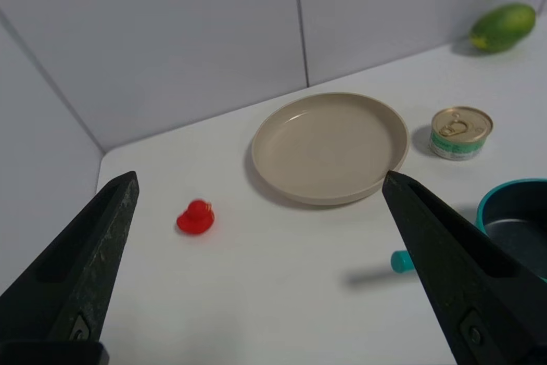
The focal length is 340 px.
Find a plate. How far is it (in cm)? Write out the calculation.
Position in the image: (329, 146)
Edge pixels: (251, 149), (408, 149)
Apparent span = 408 - 251 = 157 px
Real span ~ 20.6 cm
Depth = focal length * real span / apparent span = 340 * 20.6 / 157 = 44.6 cm
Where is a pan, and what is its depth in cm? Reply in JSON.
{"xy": [527, 218], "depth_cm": 34.9}
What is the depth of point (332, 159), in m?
0.47
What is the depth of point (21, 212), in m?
0.39
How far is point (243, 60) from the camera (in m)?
0.55
